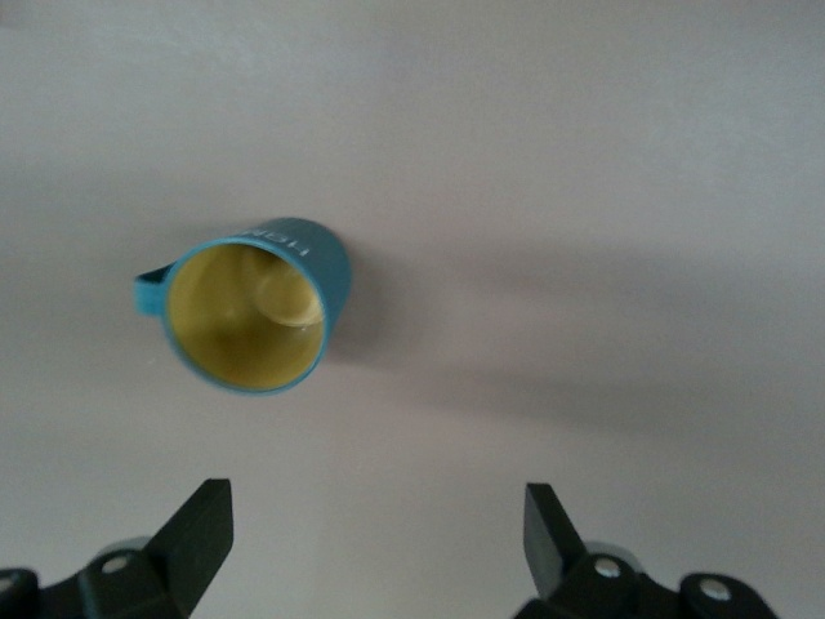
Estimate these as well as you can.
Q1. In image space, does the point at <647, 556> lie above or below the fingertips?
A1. Below.

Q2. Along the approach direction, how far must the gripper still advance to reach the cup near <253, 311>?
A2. 175 mm.

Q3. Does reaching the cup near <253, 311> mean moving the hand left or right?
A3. Left.

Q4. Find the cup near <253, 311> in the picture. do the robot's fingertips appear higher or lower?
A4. Lower.

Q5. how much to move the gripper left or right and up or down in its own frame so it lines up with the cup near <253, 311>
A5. 96 mm to the left; 40 mm up.

